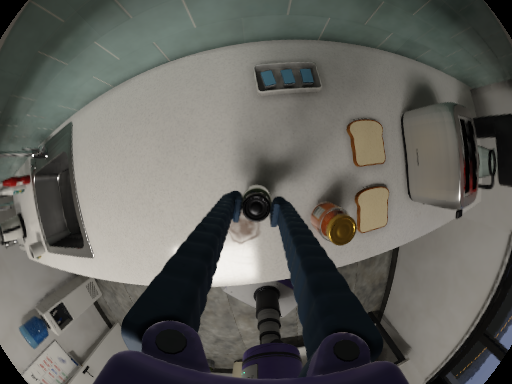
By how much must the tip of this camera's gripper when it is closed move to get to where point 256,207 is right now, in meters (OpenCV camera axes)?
(0.000, -0.001, 0.000)

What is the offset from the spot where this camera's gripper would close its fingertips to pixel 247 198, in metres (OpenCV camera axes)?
(-0.015, -0.017, -0.003)

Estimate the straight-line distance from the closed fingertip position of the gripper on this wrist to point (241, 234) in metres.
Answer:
0.135

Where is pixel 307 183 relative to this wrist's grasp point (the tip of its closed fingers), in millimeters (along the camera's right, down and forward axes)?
(116, -47, 92)

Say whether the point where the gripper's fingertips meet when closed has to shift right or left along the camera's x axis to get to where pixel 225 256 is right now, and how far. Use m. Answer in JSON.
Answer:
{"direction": "left", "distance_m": 0.076}

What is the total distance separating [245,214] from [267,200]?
0.145 feet

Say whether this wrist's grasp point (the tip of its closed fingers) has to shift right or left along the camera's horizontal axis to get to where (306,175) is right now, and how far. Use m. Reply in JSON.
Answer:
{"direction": "right", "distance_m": 0.113}

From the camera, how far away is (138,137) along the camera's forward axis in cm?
37.9

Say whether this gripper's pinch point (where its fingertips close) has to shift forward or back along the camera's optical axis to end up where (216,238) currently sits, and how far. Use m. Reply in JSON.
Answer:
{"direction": "back", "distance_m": 0.174}

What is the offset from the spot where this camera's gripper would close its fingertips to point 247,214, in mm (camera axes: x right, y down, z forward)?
(-15, 11, 3)

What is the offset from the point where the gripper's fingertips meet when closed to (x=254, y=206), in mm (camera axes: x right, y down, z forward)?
(-3, -3, 0)

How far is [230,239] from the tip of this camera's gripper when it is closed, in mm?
152

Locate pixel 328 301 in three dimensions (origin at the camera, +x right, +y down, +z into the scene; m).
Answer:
(0.033, 0.050, 0.066)

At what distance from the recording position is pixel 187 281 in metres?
0.071

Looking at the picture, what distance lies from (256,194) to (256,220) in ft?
0.148

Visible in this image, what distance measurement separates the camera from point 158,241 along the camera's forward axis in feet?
1.363

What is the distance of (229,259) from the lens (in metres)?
0.420

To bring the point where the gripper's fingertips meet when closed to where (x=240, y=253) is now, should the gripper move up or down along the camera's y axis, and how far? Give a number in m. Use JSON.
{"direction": "down", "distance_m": 0.122}

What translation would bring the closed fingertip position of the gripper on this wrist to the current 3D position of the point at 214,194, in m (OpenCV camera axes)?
(-0.094, -0.022, 0.096)

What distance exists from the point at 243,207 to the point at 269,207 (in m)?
0.044
